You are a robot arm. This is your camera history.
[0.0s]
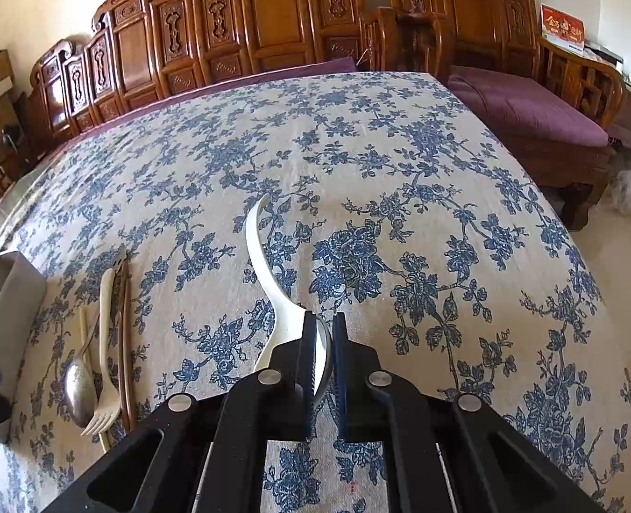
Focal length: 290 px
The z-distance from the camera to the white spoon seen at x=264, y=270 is 0.182 metres.
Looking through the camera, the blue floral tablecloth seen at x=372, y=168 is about 0.251 metres away.
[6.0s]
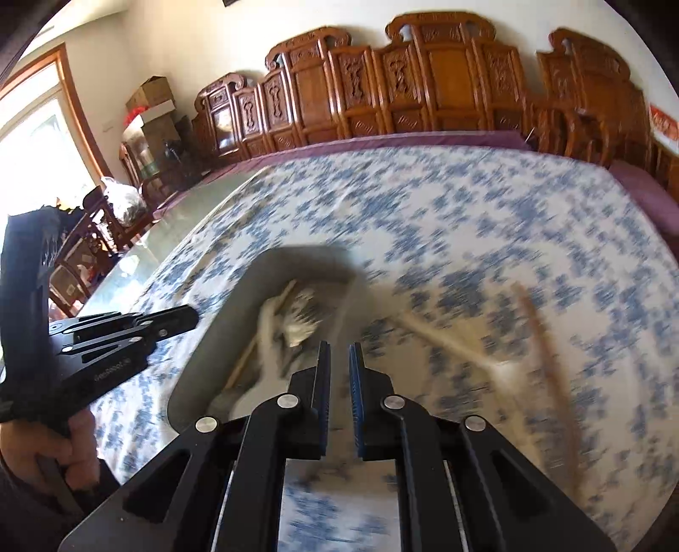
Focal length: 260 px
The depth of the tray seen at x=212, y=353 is 0.216 metres.
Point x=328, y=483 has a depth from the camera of 0.149 metres.
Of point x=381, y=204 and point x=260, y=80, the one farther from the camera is point x=260, y=80.
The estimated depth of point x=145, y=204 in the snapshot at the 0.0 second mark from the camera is 0.271 metres.
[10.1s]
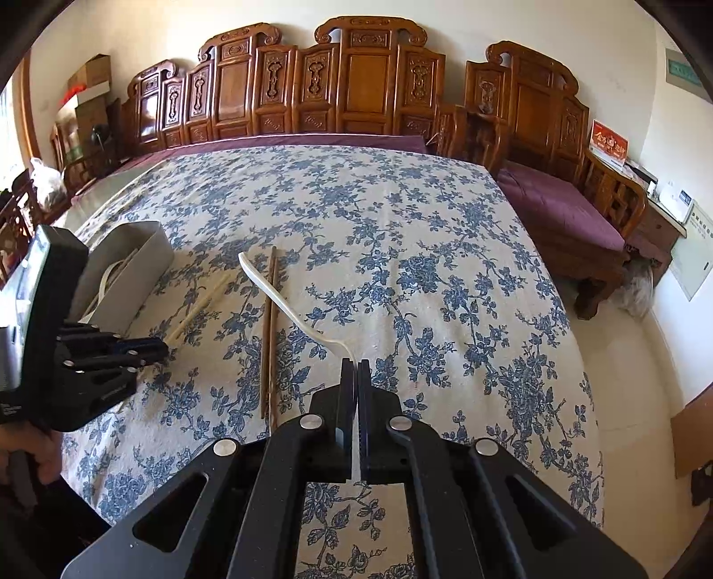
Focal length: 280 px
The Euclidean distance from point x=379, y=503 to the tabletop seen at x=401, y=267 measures 0.239 metres.
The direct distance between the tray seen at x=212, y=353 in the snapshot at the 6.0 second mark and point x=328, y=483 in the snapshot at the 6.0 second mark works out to 0.150 metres.
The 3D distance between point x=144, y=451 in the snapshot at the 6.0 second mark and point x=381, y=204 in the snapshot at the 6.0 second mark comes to 0.465 metres.
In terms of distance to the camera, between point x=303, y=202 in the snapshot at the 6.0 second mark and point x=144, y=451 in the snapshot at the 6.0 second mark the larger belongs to point x=303, y=202 in the snapshot at the 6.0 second mark.
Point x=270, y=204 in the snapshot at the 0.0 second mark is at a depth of 0.238 metres.
